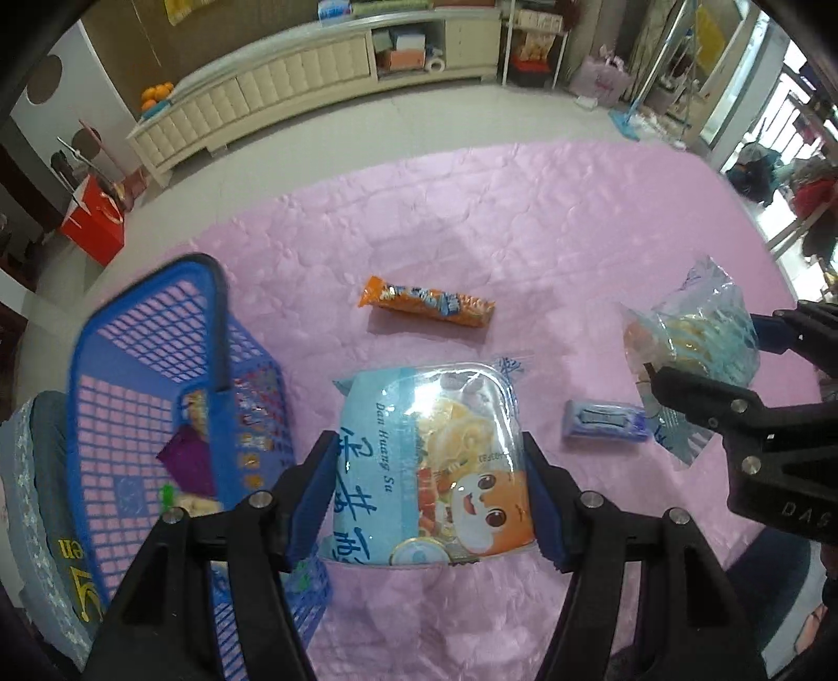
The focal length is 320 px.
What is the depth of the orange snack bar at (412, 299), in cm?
25.8
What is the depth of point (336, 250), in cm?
29.5
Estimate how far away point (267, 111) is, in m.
0.977
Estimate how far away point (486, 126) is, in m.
1.015
